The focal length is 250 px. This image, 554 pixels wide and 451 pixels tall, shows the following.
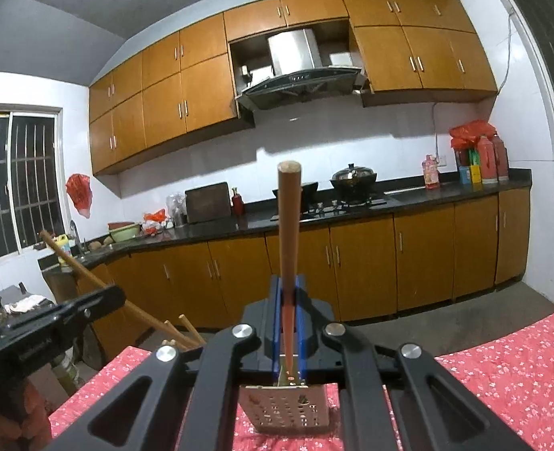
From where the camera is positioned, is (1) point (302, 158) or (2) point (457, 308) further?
(1) point (302, 158)

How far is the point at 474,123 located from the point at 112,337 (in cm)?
321.8

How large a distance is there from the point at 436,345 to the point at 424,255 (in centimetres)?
55.3

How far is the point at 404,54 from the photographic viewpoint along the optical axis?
1218 mm

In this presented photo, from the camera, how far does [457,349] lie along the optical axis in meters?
0.945

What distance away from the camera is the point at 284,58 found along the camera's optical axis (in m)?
1.446

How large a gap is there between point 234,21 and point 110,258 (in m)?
1.990

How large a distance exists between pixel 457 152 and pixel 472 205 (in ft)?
2.107

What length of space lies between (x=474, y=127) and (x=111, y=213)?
3450 millimetres

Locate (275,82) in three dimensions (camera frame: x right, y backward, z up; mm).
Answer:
(-14, -1365, 895)

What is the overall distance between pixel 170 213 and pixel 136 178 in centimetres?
65.3

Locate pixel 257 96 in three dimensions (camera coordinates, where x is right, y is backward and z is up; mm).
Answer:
(-135, -1495, 866)

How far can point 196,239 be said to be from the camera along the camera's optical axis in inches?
60.68

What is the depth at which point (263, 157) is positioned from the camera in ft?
6.331

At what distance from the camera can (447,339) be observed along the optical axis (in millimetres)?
1054

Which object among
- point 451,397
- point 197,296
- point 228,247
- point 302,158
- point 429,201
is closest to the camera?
point 451,397

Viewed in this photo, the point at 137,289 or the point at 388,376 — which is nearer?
the point at 388,376

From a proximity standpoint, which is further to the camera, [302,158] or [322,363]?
[302,158]

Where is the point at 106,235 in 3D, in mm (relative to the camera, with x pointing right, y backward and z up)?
(-1715, -2036, -102)

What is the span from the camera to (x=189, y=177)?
82.37 inches

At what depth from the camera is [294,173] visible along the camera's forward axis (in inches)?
2.87

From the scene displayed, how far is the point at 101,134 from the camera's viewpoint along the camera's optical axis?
5.875 ft

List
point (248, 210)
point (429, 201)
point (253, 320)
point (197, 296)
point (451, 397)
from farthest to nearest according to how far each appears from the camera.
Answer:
point (248, 210) > point (197, 296) > point (429, 201) > point (253, 320) > point (451, 397)
